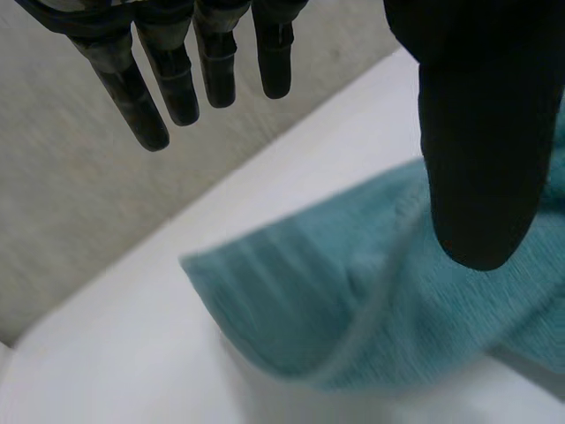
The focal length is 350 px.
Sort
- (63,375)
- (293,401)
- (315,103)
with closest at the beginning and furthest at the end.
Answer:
(293,401) < (63,375) < (315,103)

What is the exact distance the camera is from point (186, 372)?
0.290 m

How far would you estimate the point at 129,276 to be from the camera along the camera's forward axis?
1.703 ft

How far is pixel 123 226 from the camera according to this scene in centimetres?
59.5

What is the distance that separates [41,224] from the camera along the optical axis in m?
0.539

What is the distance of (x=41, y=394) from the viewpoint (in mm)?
377

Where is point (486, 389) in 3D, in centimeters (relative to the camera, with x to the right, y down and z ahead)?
(10.4, 9.0, 17.6)

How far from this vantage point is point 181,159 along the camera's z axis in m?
0.614

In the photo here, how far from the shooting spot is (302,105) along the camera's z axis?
0.697 m

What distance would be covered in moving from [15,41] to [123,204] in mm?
268

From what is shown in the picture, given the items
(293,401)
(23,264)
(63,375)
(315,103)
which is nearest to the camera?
(293,401)

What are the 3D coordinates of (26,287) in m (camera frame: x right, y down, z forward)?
(-0.411, 0.116, 0.548)

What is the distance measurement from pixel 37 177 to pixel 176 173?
207 mm

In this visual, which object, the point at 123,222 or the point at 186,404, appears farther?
the point at 123,222

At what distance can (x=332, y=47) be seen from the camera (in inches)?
27.50

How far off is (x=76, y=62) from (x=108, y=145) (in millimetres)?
127

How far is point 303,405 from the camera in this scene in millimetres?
215

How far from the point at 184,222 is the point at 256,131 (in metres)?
0.224

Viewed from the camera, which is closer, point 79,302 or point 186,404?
point 186,404

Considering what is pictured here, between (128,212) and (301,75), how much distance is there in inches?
16.33

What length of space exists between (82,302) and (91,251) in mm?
88

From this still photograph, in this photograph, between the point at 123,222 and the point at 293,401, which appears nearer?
the point at 293,401

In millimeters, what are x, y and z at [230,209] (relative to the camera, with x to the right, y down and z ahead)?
(-78, -8, 517)
